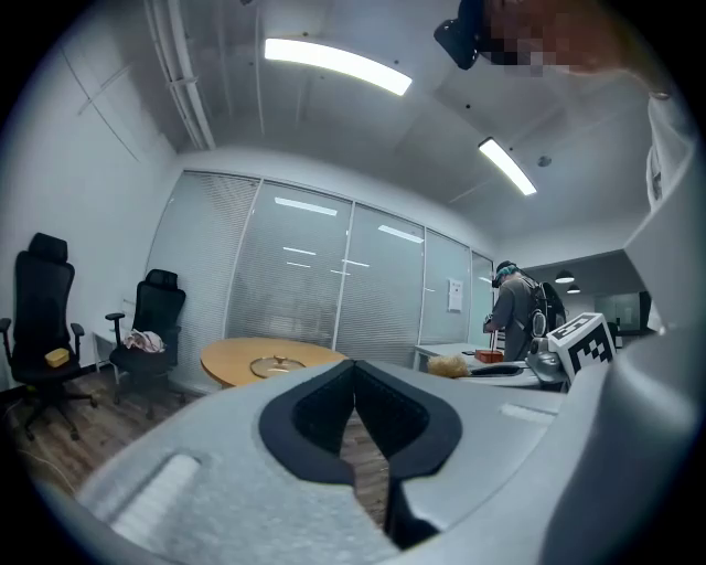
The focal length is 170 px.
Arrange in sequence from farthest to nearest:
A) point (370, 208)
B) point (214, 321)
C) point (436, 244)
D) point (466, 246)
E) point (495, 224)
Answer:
point (495, 224)
point (466, 246)
point (436, 244)
point (370, 208)
point (214, 321)

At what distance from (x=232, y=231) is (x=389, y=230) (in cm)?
182.4

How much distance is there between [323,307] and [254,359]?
90.7 cm

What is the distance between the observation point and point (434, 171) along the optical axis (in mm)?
2498

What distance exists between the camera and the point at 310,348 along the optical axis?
1.341 metres

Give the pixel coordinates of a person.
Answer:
[519,315]

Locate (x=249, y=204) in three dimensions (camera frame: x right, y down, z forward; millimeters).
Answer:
(-1114, -812, 1534)

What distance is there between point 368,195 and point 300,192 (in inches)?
34.24

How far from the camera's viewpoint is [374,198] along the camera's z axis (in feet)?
6.769

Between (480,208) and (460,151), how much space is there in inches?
55.95

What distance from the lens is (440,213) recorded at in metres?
2.470

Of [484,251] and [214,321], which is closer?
[214,321]

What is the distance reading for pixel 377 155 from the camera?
215.9 cm

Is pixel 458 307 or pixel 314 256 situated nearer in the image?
pixel 314 256

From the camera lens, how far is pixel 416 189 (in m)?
2.338

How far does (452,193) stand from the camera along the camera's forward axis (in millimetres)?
2635

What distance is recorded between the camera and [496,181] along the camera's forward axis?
92.57 inches

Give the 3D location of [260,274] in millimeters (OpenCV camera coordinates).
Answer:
(-915, -57, 1524)
